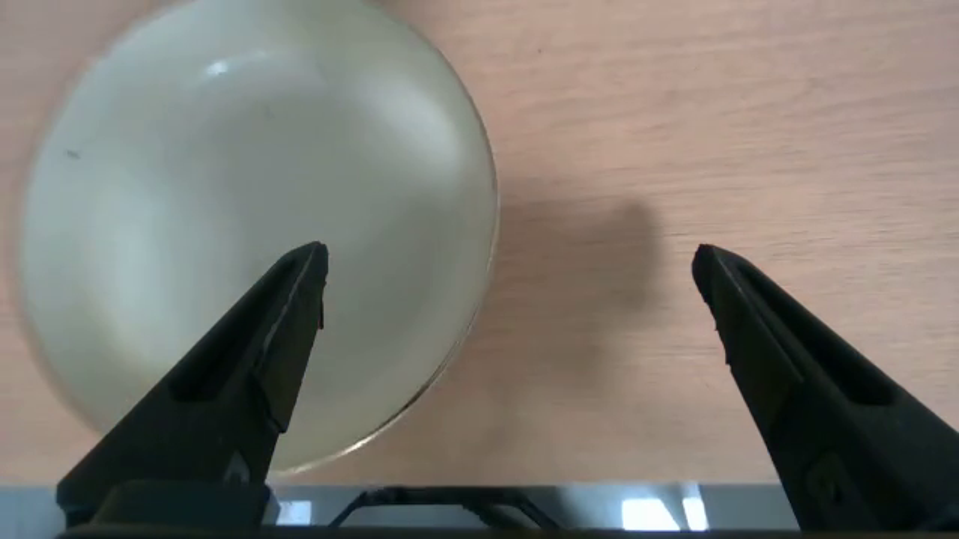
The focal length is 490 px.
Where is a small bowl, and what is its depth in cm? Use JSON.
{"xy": [256, 256], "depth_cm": 16.4}
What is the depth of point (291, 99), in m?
0.171
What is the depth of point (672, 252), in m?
0.152
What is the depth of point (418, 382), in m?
0.149
